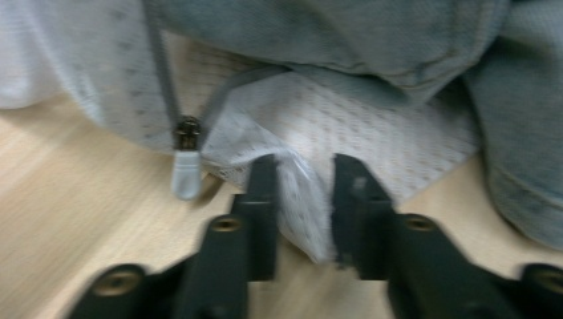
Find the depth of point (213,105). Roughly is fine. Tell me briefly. The camera is separated from point (213,105) by 10 centimetres.
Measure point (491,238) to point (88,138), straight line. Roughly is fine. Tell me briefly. Point (491,238) and point (88,138) are 17 centimetres apart.
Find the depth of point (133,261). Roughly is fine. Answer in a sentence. From the look of it, point (133,261) is 10 centimetres from the camera.
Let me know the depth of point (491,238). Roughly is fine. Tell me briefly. The camera is separated from point (491,238) by 11 centimetres.
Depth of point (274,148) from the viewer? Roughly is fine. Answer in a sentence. The estimated depth of point (274,148) from the camera is 9 centimetres.
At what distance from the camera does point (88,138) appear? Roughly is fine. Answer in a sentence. From where the picture was taken, point (88,138) is about 12 centimetres away.
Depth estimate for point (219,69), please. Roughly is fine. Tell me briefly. Point (219,69) sits 12 centimetres from the camera.
